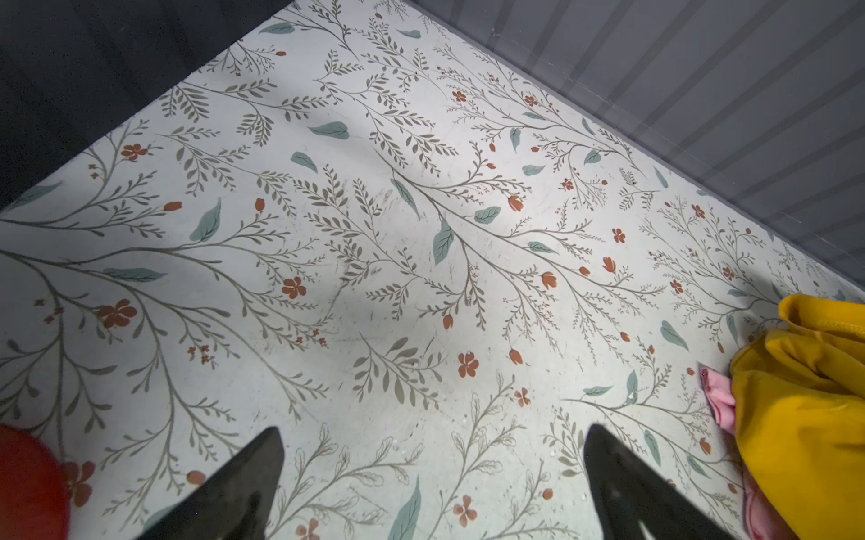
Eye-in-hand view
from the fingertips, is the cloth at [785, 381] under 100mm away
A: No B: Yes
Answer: A
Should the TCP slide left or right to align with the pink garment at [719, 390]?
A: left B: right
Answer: B
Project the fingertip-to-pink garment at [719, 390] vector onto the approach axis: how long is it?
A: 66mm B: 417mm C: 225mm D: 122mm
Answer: D
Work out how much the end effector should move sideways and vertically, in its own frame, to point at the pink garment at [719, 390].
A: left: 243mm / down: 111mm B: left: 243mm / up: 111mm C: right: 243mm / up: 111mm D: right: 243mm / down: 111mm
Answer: D
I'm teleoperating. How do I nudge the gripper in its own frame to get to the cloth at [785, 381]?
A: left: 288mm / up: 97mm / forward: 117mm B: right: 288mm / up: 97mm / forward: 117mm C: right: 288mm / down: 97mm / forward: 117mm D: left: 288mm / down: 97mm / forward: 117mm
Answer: C
